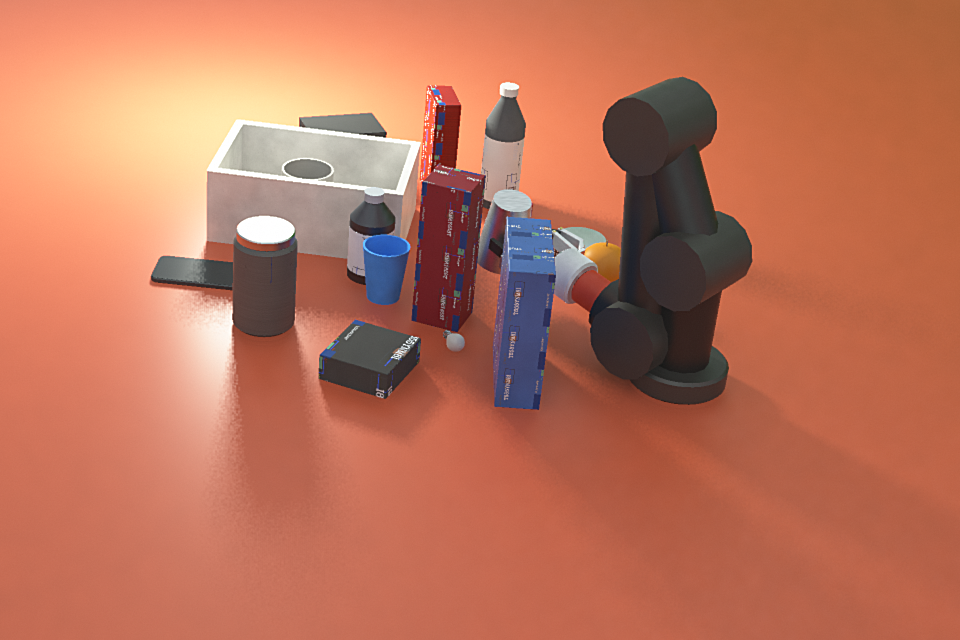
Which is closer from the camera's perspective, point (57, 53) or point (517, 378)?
point (517, 378)

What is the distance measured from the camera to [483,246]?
244.9cm

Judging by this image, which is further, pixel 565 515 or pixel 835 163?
pixel 835 163

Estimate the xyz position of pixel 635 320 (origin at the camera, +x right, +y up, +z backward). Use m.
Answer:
(0.210, -0.001, -2.249)

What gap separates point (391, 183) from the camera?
270.1 cm

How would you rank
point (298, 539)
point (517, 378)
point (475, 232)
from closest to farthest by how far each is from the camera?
point (298, 539) → point (517, 378) → point (475, 232)

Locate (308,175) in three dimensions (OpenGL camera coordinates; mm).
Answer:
(-272, 229, -2634)

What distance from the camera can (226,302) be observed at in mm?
2414

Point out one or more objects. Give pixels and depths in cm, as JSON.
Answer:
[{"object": "jar", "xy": [264, 276], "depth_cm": 228.4}, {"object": "cup", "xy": [385, 267], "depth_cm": 240.8}]

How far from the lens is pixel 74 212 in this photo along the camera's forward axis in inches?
103.00

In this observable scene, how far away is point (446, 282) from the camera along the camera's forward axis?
236.5cm

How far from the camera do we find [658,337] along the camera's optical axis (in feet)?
7.40

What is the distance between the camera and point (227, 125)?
2.96m

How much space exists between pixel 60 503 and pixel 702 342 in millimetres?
875

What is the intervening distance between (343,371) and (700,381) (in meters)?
0.49

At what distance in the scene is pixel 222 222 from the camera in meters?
2.55

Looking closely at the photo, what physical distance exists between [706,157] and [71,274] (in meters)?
1.19

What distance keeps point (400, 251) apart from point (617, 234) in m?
0.43
